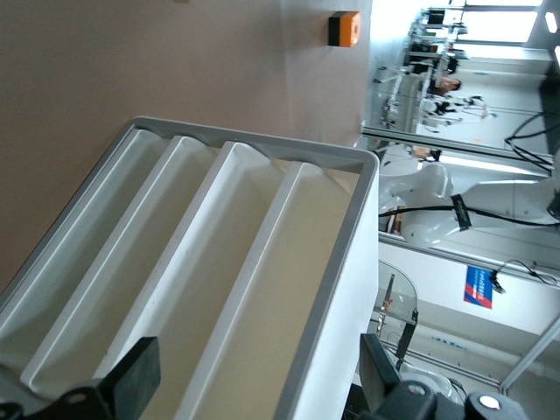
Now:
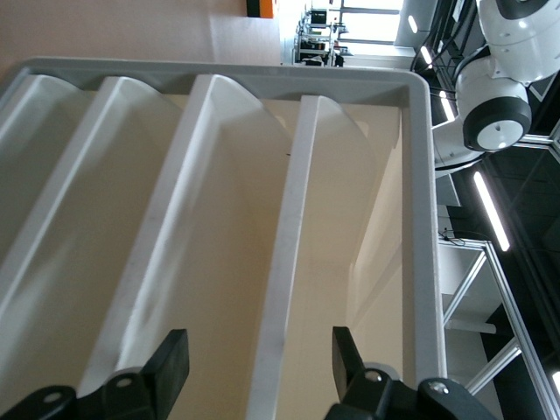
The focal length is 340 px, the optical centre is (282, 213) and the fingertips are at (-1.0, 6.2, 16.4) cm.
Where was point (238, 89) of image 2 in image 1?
[252, 152]
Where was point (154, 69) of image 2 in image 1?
[205, 132]
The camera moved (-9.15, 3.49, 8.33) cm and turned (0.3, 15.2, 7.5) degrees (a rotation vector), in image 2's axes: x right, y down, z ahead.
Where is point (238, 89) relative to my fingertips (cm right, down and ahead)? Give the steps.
Same point in image 1: (252, 152)
Lens distortion: small
With the camera's turn undone = (252, 152) rotated by (-0.3, -15.2, -7.5) degrees = (149, 161)
Disparity in x = 149 - 238 = -89 px
Pixels from centre = 149 - 282 = -133 px
Depth = (focal length × move right - pixels from centre × move ahead) / disparity = (340 × (-9.15) - (-133) × 8.33) / (-89) = (-3111 - (-1107.89)) / (-89) = -2003.11 / (-89) = 22.5 cm
Right of the camera = (x - centre x) × depth / focal length = (238 - 282) × 22.5 / 340 = -2.9 cm
Down from the camera = (y - centre y) × depth / focal length = (89 - 213) × 22.5 / 340 = -8.2 cm
Offset = (right, down, depth) - fingertips = (-2.9, -8.2, 22.5) - (-1.0, 6.2, 16.4) = (-1.9, -14.4, 6.1) cm
Between the fingers? no
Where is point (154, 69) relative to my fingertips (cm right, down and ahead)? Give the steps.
Same point in image 1: (205, 132)
Lens distortion: small
With the camera's turn undone = (205, 132) rotated by (-0.3, -15.2, -7.5) degrees = (90, 143)
Disparity in y = 143 - 69 = 74 px
Pixels from centre = 143 - 213 = -70 px
Depth = (focal length × move down - pixels from centre × move ahead) / disparity = (340 × 3.49 - (-70) × 8.33) / 74 = (1186.6 - (-583.1)) / 74 = 1769.7 / 74 = 23.9 cm
Right of the camera = (x - centre x) × depth / focal length = (154 - 282) × 23.9 / 340 = -9.0 cm
Down from the camera = (y - centre y) × depth / focal length = (69 - 213) × 23.9 / 340 = -10.1 cm
Offset = (right, down, depth) - fingertips = (-9.0, -10.1, 23.9) - (-1.0, 6.2, 16.4) = (-8.0, -16.3, 7.5) cm
Between the fingers? no
